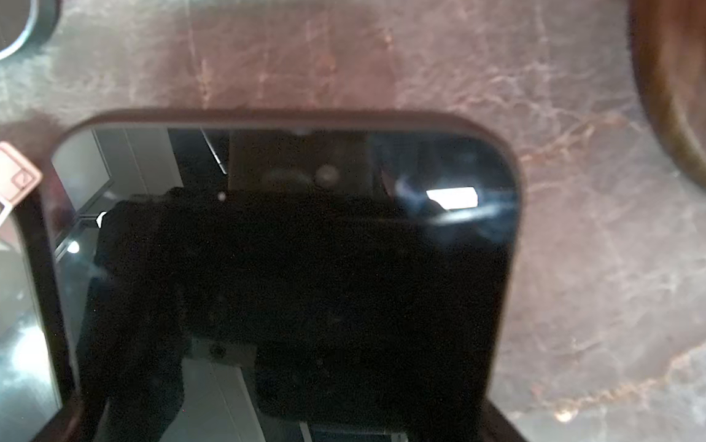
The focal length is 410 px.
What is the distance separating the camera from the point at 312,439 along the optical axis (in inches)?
3.49

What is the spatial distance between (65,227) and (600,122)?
4.51 inches

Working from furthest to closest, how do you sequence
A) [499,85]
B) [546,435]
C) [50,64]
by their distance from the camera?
1. [546,435]
2. [499,85]
3. [50,64]

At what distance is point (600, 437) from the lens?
12.7 cm

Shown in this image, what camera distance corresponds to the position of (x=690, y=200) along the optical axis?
0.112 m

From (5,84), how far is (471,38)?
0.097 metres

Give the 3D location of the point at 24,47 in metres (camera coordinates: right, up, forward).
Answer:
(-0.062, 0.030, 0.065)

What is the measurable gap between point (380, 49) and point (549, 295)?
0.067 metres

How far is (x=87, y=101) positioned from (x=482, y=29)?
8.4cm

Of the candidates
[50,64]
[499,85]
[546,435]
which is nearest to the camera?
[50,64]

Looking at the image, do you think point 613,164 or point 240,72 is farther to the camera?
point 613,164

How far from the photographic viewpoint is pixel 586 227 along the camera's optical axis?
109 mm

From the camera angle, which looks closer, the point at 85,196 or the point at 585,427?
the point at 85,196

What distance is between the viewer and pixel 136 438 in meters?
0.086

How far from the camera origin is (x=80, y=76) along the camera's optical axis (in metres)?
0.073

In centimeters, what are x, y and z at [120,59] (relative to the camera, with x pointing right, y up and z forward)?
(-4.7, 3.0, 7.4)

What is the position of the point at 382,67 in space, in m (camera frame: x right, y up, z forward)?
(0.006, 0.030, 0.087)

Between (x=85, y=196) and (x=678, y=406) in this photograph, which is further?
(x=678, y=406)

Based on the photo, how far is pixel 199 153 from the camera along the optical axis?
0.233 feet

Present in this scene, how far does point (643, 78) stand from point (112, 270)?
11.6 cm

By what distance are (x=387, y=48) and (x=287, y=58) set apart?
0.069 feet

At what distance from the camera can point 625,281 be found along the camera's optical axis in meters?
0.115

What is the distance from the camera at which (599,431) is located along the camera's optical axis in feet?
0.414
